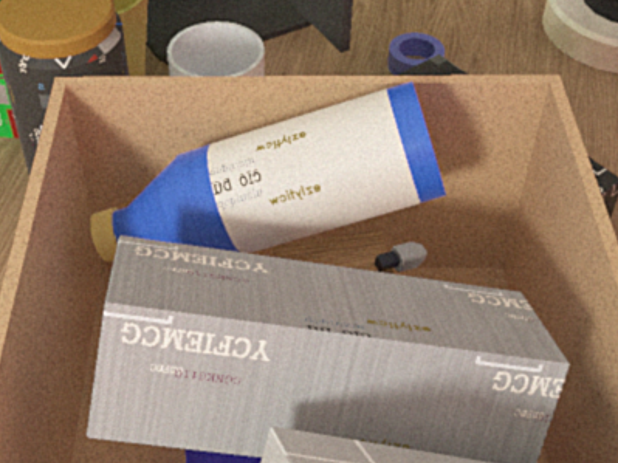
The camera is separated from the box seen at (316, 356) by 424mm.
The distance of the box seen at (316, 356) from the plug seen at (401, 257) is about 133mm.
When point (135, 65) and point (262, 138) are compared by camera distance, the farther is point (135, 65).
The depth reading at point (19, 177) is 744mm.
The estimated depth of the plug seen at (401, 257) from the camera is 540mm.
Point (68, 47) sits 628mm from the camera.
